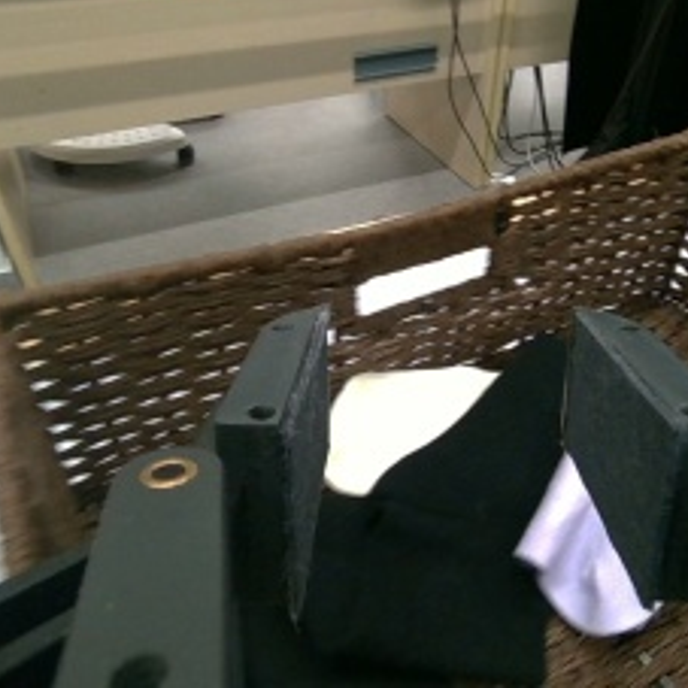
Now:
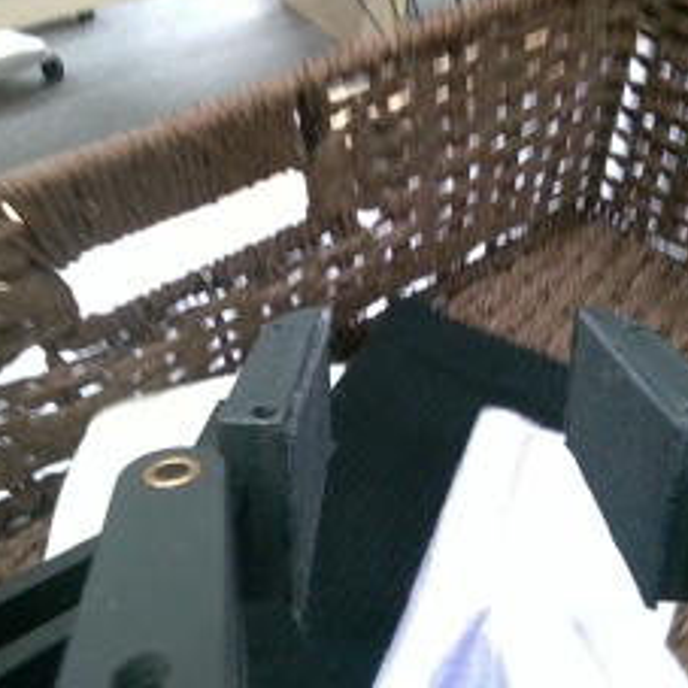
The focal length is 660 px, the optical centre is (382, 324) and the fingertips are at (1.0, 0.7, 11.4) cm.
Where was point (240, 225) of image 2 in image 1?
[449, 275]
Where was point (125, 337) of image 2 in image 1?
[374, 333]
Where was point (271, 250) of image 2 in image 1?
[463, 292]
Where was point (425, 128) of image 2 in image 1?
[562, 230]
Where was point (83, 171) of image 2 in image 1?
[388, 231]
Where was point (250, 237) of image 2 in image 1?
[452, 283]
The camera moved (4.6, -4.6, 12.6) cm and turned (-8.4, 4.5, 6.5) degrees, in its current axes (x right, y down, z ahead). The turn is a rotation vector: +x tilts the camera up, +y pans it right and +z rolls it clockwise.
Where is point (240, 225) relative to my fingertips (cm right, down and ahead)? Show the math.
Match in image 1: (449, 275)
Lens distortion: small
Corrected for the turn = (449, 275) rotated by (8.4, -4.5, -6.5) degrees = (386, 172)
Disparity in x = 386 − 240 = 146 px
Pixels from centre = 386 − 382 = 4 px
Depth = (focal length × move right − pixels from centre × move ahead) / disparity = (660 × 4.6 − 4 × 12.6) / 146 = (3036 − 50.4) / 146 = 2985.6 / 146 = 20.4 cm
Right of the camera = (x − centre x) × depth / focal length = (240 − 382) × 20.4 / 660 = -4.4 cm
Down from the camera = (y − centre y) × depth / focal length = (225 − 324) × 20.4 / 660 = -3.1 cm
Offset = (right, down, depth) − fingertips = (-4.4, -3.1, 20.4) − (1.0, 0.7, 11.4) = (-5.4, -3.8, 9.0) cm
Would closing now pinch that exact spot? no
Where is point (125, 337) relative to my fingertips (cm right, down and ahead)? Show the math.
Match in image 1: (374, 333)
Lens distortion: small
Corrected for the turn = (374, 333) rotated by (8.4, -4.5, -6.5) degrees = (317, 240)
Disparity in x = 317 − 125 = 192 px
Pixels from centre = 317 − 382 = -65 px
Depth = (focal length × move right − pixels from centre × move ahead) / disparity = (660 × 4.6 − (-65) × 12.6) / 192 = (3036 − (-819)) / 192 = 3855 / 192 = 20.1 cm
Right of the camera = (x − centre x) × depth / focal length = (125 − 382) × 20.1 / 660 = -7.8 cm
Down from the camera = (y − centre y) × depth / focal length = (337 − 324) × 20.1 / 660 = 0.4 cm
Offset = (right, down, depth) − fingertips = (-7.8, 0.4, 20.1) − (1.0, 0.7, 11.4) = (-8.8, -0.3, 8.7) cm
Would closing now pinch that exact spot? no
